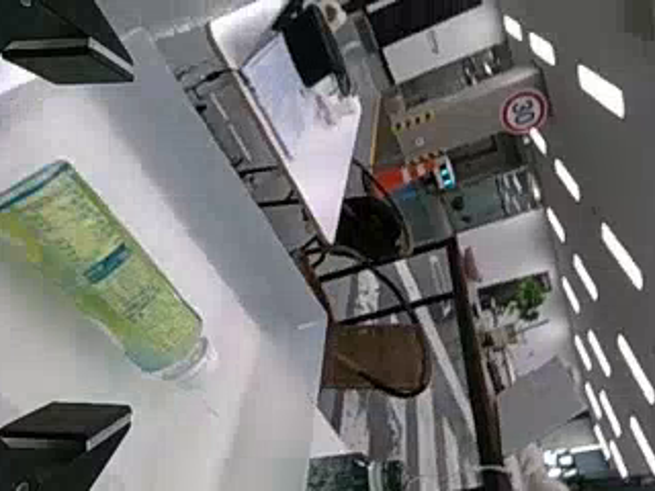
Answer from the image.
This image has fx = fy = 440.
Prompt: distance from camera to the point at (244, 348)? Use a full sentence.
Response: The depth of the point at (244, 348) is 46.4 centimeters.

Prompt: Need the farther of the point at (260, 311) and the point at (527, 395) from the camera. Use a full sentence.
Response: Between the point at (260, 311) and the point at (527, 395), the one lying at greater depth is the point at (527, 395).

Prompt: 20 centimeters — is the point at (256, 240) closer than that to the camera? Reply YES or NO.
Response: NO

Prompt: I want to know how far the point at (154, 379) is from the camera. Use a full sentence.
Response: The point at (154, 379) has a depth from the camera of 34.6 centimeters.

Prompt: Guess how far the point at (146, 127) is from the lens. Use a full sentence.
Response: Measured from the camera, the point at (146, 127) is 38.2 centimeters away.

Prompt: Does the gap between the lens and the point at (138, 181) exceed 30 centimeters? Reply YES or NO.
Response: YES

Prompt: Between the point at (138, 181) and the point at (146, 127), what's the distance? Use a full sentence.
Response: The distance separating the point at (138, 181) and the point at (146, 127) is roughly 4.7 centimeters.

